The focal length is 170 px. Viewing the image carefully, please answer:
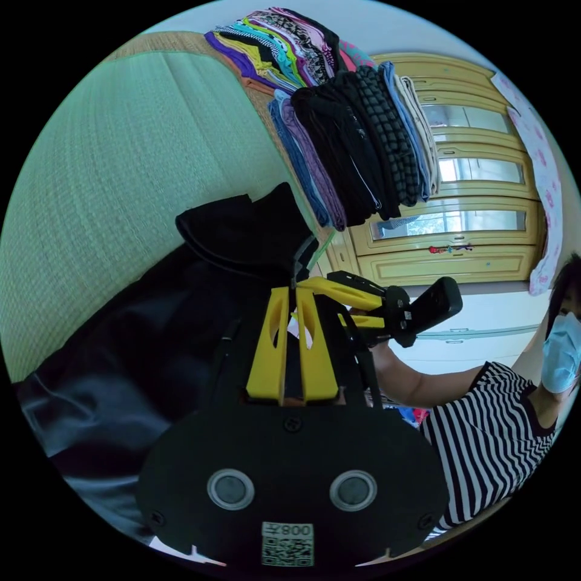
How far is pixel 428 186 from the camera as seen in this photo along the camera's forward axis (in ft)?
1.42

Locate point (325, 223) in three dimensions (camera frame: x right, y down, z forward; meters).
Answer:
(0.144, -0.312, 0.683)

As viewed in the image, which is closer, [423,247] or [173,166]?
[173,166]

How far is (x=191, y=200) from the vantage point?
0.27 metres

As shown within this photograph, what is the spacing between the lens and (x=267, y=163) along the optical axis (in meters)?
0.44

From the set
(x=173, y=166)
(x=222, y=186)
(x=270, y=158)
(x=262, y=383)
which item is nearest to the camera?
(x=262, y=383)

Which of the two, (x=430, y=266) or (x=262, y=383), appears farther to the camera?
(x=430, y=266)

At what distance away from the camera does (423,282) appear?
5.791 ft

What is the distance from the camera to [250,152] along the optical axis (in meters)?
0.38

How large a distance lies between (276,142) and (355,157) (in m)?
0.29

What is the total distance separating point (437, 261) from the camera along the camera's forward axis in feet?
4.88

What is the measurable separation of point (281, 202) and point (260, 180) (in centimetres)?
8.9

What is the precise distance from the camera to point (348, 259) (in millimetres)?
2042

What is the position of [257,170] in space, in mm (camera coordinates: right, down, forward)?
(-99, -356, 405)

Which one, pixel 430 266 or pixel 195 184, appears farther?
pixel 430 266

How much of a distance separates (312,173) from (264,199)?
0.29 metres

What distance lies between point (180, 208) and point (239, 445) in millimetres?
350

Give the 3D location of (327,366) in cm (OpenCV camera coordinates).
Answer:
(1.6, 3.2, 7.2)

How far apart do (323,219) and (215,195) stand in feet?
1.58

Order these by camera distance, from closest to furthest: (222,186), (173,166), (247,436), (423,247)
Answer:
(247,436), (173,166), (222,186), (423,247)

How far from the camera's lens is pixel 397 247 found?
1640mm

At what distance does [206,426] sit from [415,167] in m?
0.77

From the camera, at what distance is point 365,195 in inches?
20.95
